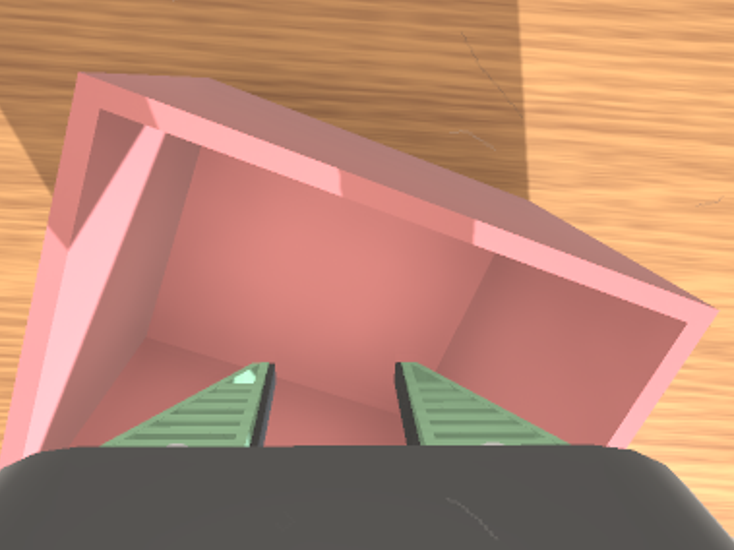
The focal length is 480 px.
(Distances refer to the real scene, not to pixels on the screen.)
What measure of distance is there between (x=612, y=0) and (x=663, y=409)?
0.163m

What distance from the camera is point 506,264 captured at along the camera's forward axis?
0.169m

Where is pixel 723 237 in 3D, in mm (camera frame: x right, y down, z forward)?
(131, -15, 188)

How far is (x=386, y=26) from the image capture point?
150 millimetres

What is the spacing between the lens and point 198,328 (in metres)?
0.181

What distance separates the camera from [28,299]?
17.4 cm

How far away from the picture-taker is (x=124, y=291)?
0.126 metres

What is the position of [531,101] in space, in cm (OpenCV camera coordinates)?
(5.5, -5.9, 16.3)

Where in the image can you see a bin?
(316,281)

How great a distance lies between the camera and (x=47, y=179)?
15.8 cm

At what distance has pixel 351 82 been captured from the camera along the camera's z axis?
0.509 ft

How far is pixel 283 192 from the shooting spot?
16.4 cm

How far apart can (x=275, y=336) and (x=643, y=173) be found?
0.478 ft
